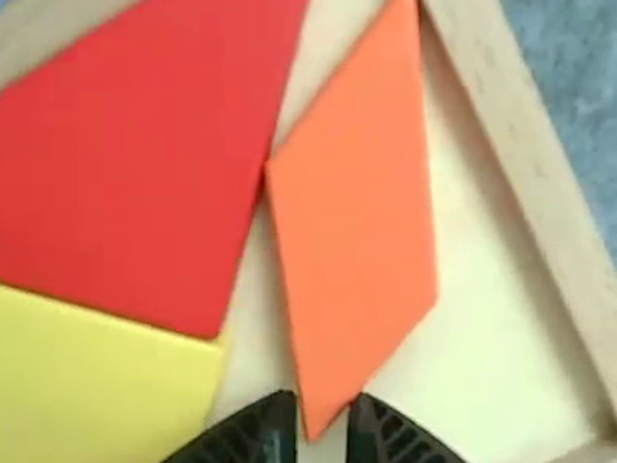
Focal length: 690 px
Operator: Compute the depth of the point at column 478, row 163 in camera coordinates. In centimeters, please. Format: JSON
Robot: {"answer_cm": 11.4}
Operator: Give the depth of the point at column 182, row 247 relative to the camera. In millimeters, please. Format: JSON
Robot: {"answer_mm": 112}
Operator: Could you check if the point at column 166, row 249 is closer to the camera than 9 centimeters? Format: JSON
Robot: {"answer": false}
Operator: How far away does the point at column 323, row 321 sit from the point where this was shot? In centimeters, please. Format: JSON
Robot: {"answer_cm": 11.6}
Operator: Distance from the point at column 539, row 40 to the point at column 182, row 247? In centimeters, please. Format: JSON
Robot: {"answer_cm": 6.6}
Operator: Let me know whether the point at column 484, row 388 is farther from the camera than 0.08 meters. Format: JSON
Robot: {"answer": true}
